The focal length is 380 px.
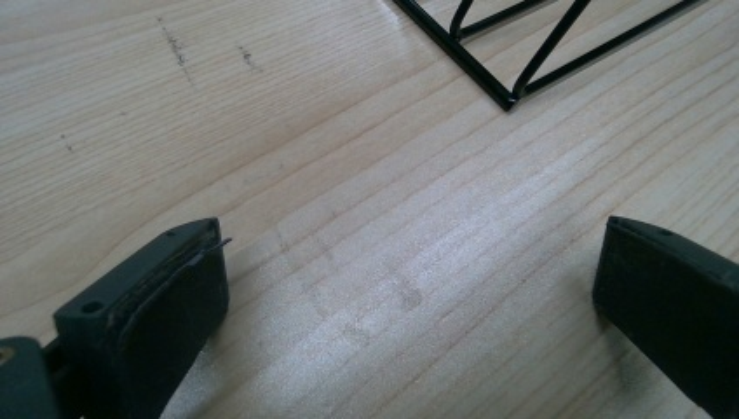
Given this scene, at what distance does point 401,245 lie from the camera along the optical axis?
0.10 m

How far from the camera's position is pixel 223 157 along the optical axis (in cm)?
11.6

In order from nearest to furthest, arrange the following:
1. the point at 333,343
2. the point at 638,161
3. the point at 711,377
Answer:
the point at 711,377 → the point at 333,343 → the point at 638,161

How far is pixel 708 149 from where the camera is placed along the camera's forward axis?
115 millimetres

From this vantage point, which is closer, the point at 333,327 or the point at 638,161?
the point at 333,327

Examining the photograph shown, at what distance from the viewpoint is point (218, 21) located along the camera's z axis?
14.3 centimetres

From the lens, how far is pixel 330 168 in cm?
11.4

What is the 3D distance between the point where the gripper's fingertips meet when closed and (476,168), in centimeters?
2.9

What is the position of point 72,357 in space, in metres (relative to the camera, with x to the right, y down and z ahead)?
(-0.042, 0.021, 0.053)

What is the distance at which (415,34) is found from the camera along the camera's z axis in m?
0.14

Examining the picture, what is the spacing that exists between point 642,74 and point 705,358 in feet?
0.35

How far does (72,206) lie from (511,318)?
12.6cm

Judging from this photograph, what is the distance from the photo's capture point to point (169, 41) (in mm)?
139

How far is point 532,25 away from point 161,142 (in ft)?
0.45

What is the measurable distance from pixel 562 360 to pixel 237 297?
8.1 cm

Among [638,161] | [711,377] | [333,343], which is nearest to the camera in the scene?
[711,377]

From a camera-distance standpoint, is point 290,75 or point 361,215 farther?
point 290,75

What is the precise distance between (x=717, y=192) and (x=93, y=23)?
219 mm

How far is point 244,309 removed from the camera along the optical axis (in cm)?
9.5

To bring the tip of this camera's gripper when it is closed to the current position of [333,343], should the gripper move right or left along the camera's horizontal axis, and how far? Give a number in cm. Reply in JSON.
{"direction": "left", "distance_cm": 1.9}

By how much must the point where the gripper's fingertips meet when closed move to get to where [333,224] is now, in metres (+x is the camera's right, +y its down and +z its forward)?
(-0.020, -0.002, -0.007)

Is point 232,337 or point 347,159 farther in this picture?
point 347,159

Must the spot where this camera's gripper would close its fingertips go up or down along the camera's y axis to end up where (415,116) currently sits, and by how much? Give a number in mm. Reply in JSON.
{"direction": "up", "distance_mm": 37}

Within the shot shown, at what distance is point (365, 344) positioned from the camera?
91 millimetres

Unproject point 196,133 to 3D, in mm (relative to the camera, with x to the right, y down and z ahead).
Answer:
(-55, -24, 120)

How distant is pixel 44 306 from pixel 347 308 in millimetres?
78

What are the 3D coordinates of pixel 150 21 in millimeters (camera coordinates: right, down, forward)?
(-83, -72, 143)
